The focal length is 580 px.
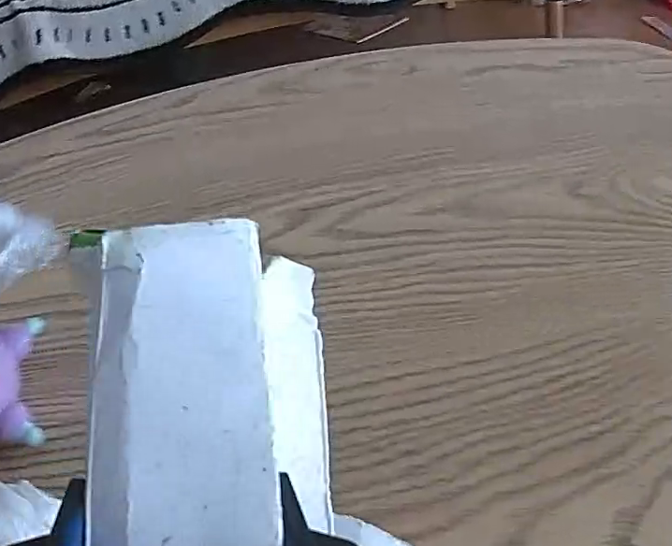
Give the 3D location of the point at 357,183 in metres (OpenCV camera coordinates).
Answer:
(0.014, -0.051, 0.331)

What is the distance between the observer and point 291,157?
35.5cm

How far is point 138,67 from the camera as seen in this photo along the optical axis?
951 mm

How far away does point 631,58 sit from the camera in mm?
441

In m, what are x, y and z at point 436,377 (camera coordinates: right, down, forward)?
(0.043, 0.042, 0.238)

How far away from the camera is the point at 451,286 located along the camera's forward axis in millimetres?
272

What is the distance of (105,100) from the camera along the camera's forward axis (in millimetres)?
1410

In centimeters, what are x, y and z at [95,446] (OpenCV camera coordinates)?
(-4.7, 3.4, 10.2)

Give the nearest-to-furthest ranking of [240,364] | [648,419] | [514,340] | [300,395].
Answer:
[240,364] < [300,395] < [648,419] < [514,340]

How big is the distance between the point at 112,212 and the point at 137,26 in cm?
70.9

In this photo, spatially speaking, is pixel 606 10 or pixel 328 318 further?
pixel 606 10

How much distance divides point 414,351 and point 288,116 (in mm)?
211

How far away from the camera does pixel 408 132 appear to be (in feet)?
1.195

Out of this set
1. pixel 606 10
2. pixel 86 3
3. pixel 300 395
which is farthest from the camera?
pixel 606 10

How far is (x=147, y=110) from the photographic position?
0.424 m

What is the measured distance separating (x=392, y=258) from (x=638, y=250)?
13.9 cm

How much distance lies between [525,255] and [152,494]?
23.2 centimetres

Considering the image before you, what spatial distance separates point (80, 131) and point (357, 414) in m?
0.330

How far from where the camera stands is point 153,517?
95 millimetres

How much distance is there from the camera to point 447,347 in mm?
248

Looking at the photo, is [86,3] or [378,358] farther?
[86,3]

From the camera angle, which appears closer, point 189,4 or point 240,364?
point 240,364

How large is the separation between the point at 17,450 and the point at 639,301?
307 millimetres
